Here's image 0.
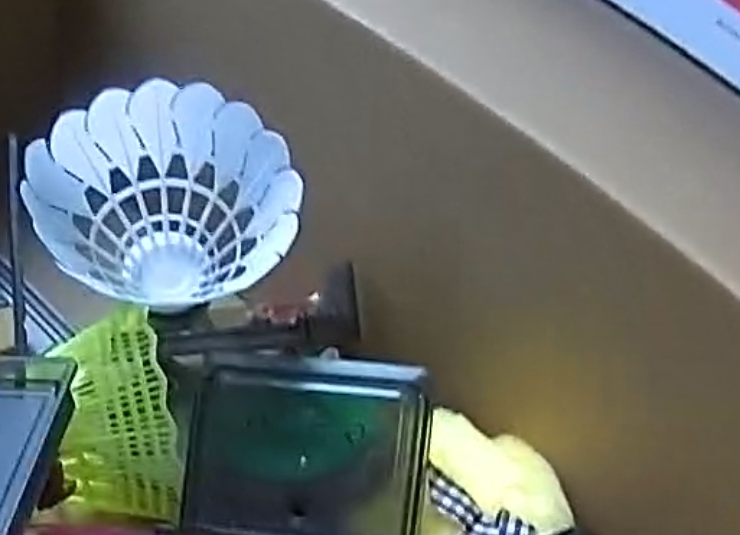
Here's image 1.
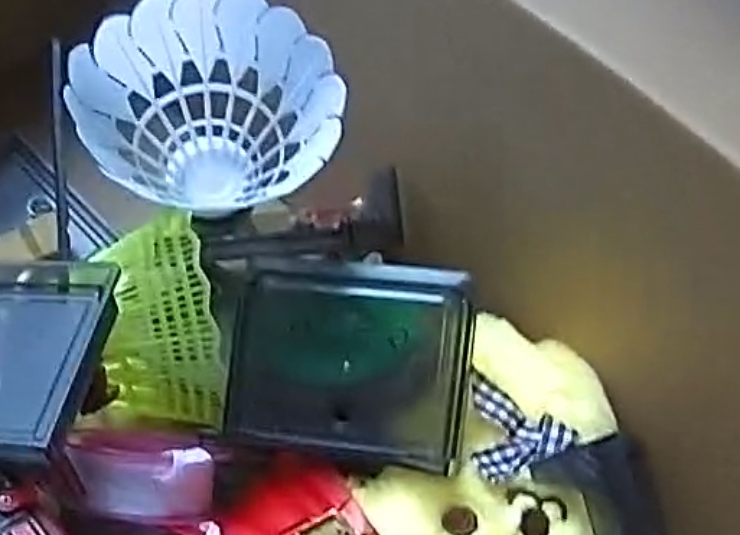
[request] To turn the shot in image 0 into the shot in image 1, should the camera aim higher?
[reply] no
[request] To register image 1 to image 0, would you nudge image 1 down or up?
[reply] down
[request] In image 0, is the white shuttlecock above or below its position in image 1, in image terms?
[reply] below
